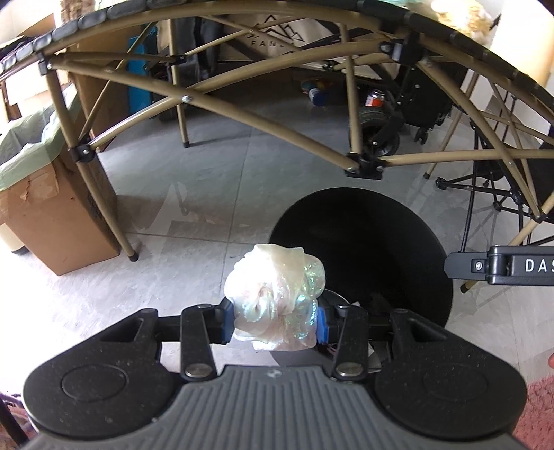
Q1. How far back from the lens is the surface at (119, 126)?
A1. about 26.3cm

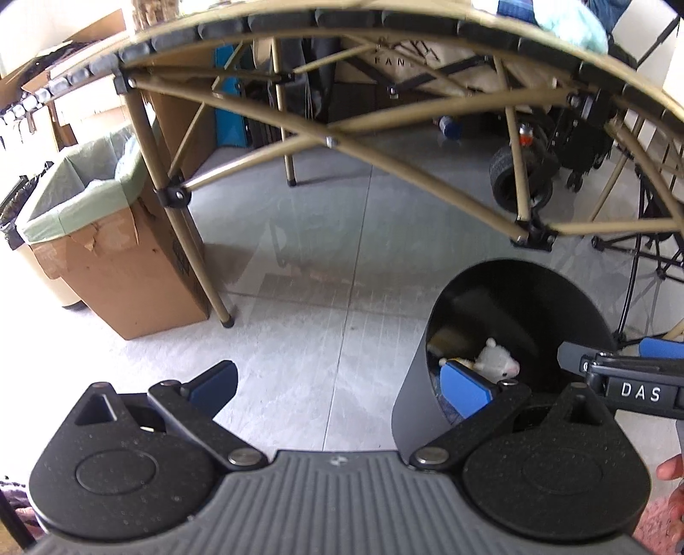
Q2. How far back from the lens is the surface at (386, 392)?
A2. about 50.0cm

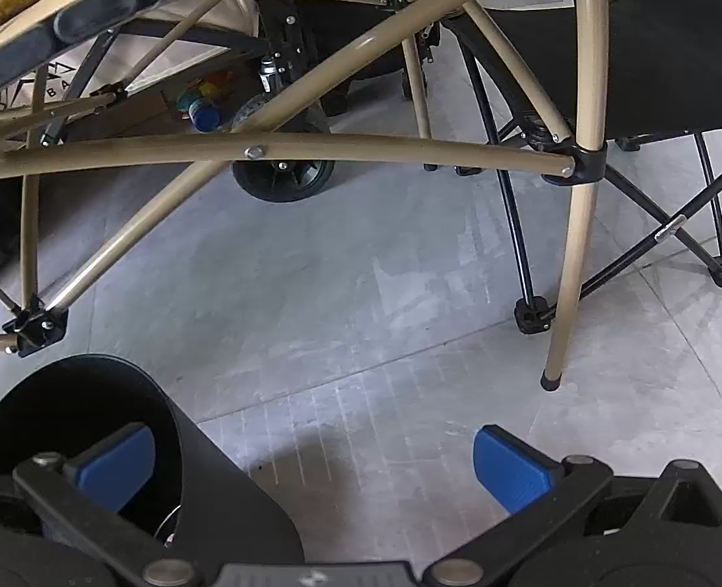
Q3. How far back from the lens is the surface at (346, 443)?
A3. about 53.7cm

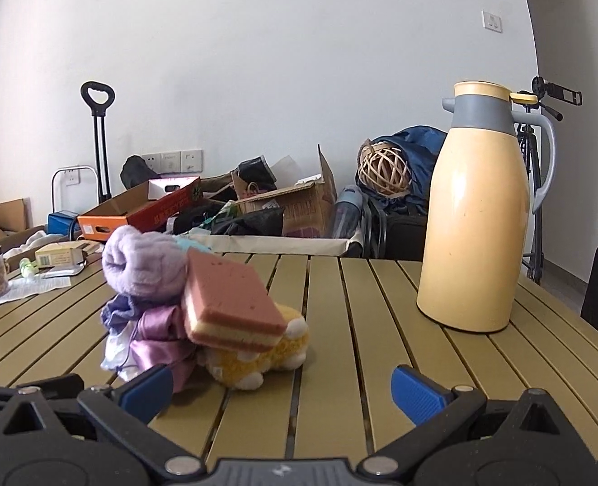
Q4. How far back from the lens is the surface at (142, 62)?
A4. about 114.6cm

